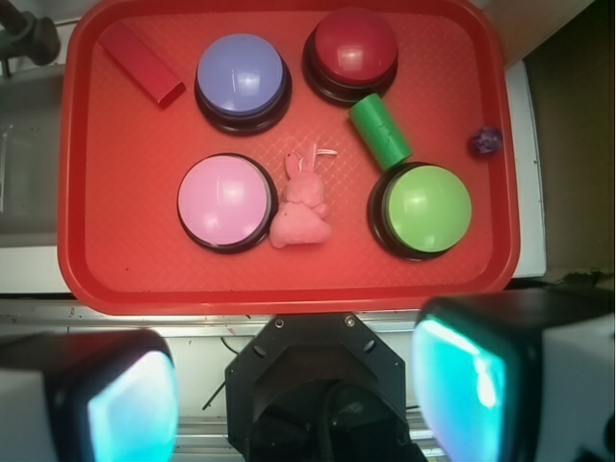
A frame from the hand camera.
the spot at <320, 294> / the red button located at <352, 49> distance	204 mm
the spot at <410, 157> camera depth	286 mm
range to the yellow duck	Not visible
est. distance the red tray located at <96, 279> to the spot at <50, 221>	69 mm
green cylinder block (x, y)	<378, 131>
